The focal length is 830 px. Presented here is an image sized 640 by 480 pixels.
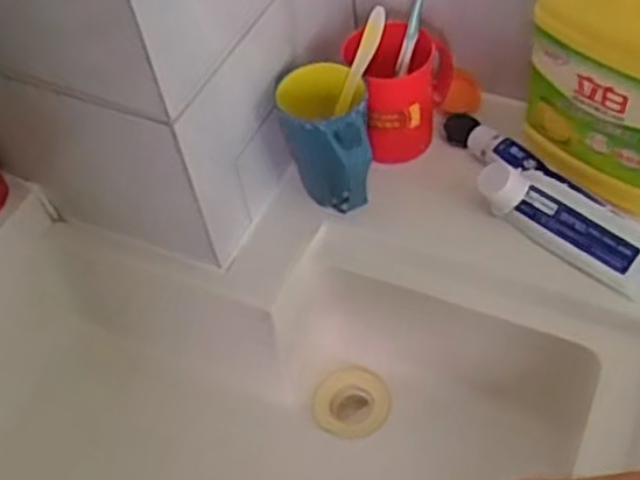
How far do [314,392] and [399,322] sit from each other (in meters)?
0.11

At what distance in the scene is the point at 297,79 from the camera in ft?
2.30

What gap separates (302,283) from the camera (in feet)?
2.42

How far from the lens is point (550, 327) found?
25.83 inches

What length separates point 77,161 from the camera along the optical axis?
2.241 feet

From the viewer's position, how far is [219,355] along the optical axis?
2.536ft

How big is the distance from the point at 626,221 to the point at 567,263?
6.3cm

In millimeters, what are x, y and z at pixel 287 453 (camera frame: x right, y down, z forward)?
(-31, 203, 794)

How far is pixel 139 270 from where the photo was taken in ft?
2.44

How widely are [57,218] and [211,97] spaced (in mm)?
189

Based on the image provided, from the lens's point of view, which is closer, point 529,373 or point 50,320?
point 529,373

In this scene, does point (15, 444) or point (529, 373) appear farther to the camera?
point (15, 444)

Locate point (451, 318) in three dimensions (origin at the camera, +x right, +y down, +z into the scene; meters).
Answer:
(0.111, 0.066, 0.698)

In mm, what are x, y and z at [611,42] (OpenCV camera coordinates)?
(210, -142, 590)

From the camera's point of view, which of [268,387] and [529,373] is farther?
[268,387]

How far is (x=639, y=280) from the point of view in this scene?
0.65 meters

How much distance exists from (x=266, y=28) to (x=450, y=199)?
226 millimetres

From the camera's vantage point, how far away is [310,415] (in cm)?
77.1

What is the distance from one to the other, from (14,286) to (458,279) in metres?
0.39

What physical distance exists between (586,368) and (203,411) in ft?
1.16

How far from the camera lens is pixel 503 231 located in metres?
0.71
